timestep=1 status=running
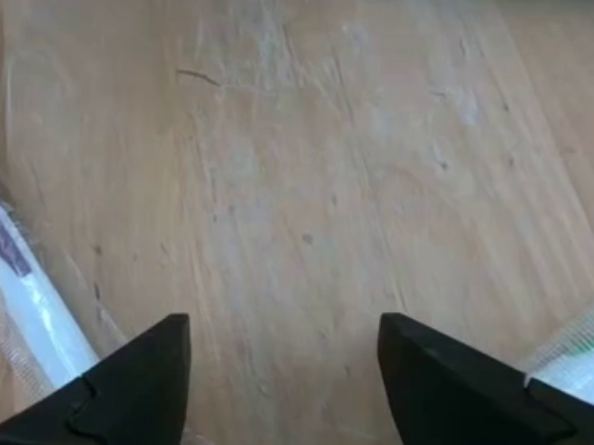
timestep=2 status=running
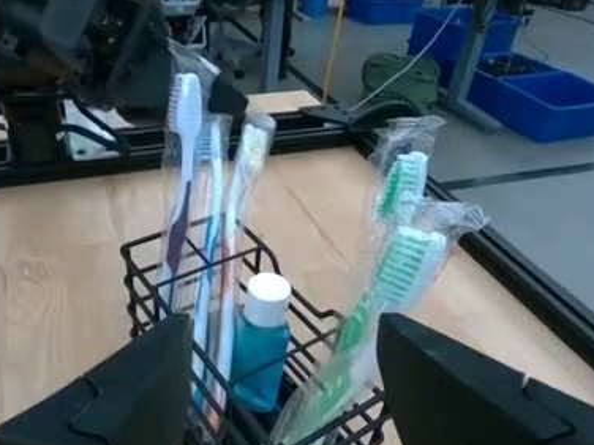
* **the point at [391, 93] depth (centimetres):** 292.8
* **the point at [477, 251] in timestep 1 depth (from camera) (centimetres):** 12.3
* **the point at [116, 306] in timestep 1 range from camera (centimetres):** 11.7
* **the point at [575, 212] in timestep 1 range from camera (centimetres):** 12.7
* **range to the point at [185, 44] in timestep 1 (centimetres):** 14.2
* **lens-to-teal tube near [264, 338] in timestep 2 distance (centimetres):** 26.5
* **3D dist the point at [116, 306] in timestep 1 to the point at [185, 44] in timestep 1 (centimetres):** 7.5
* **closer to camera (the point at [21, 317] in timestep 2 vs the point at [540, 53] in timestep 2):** point at [21, 317] in timestep 2
